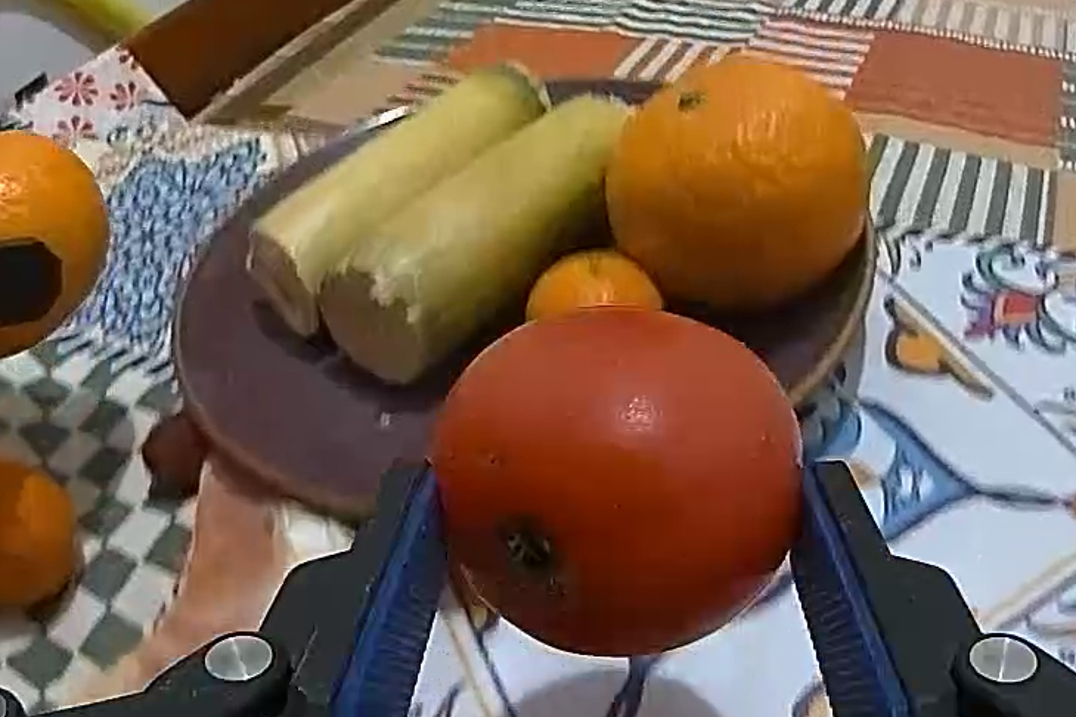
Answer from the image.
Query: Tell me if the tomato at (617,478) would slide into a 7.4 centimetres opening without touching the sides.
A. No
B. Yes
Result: B.
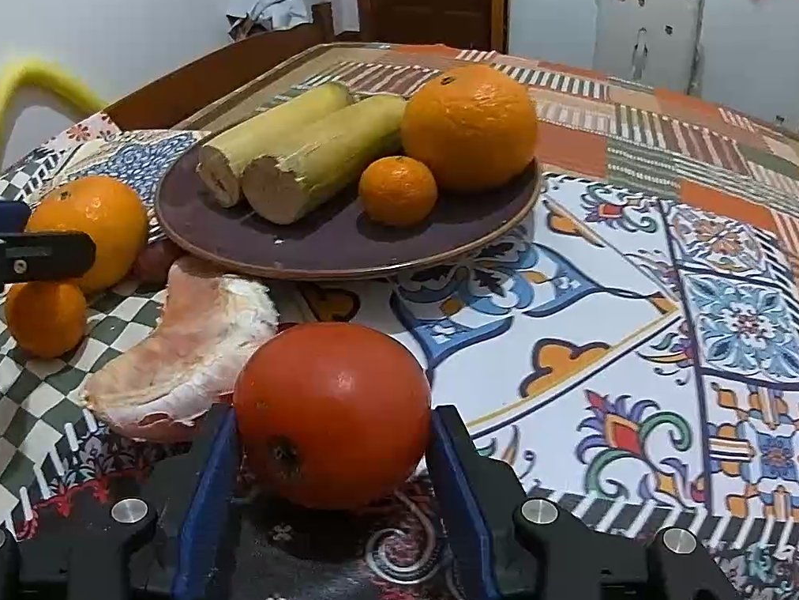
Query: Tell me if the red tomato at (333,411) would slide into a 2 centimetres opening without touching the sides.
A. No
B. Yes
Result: A.
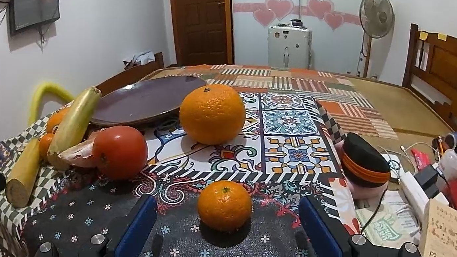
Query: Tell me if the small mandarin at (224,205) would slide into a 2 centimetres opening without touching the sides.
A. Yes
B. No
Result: B.
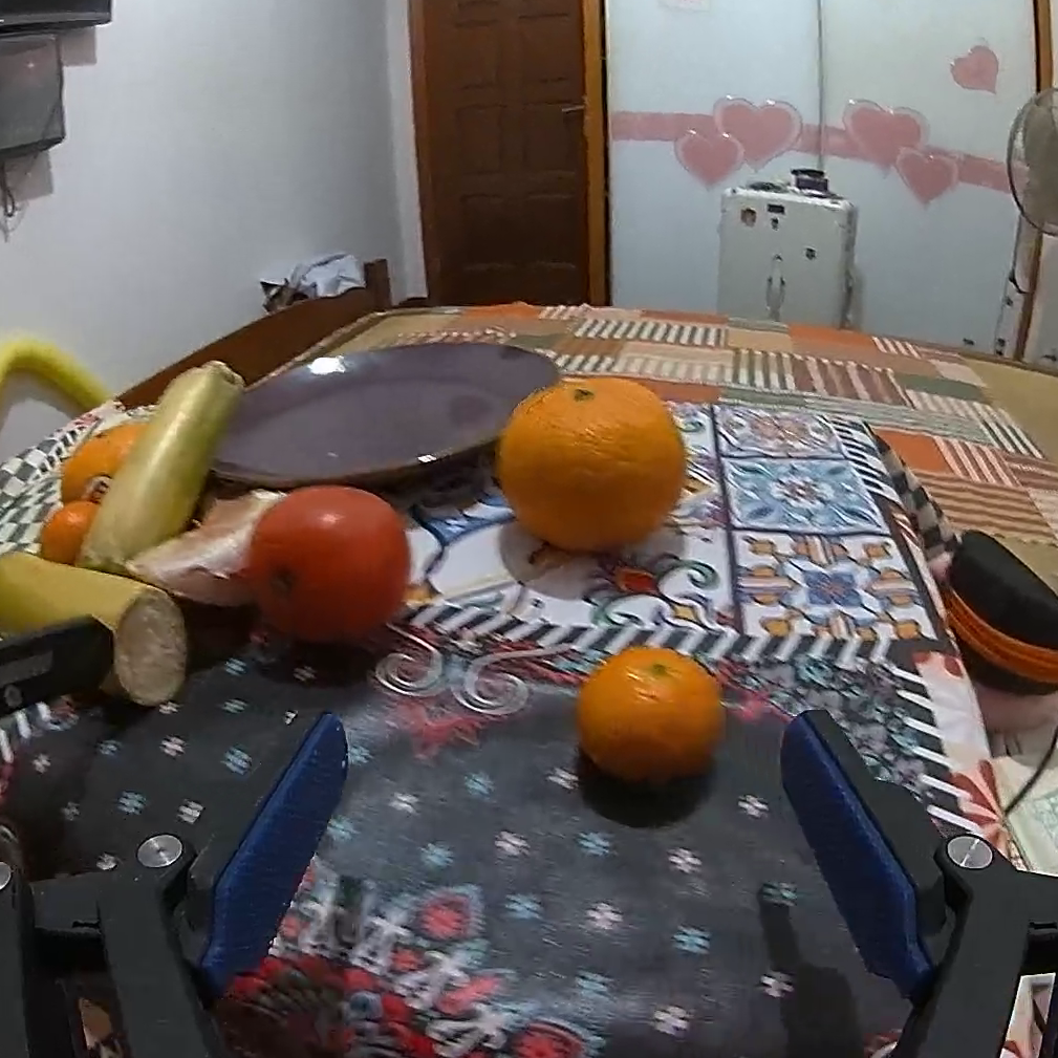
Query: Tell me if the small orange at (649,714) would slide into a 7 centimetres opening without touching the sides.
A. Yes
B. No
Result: A.
